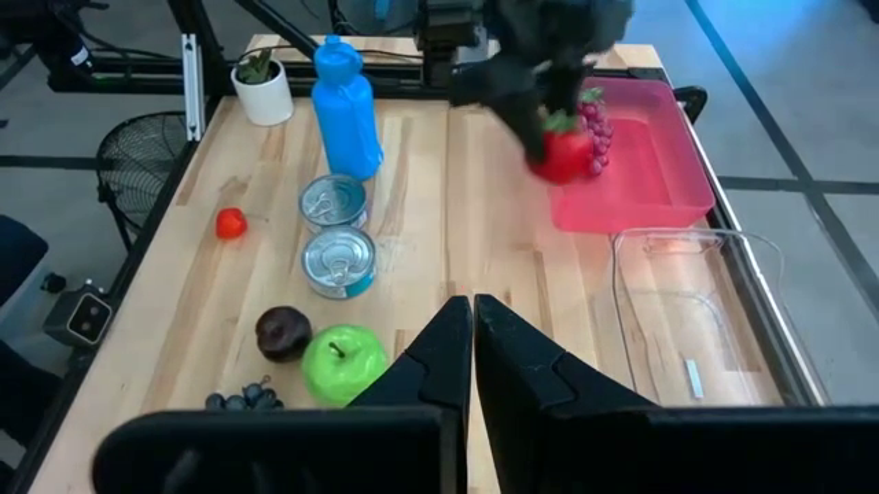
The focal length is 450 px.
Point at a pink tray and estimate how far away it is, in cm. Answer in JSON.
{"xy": [651, 190], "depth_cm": 62.4}
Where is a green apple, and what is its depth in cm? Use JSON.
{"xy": [346, 357], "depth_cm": 40.8}
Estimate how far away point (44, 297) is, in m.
1.42
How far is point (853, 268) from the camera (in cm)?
156.1
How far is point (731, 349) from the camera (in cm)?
48.6
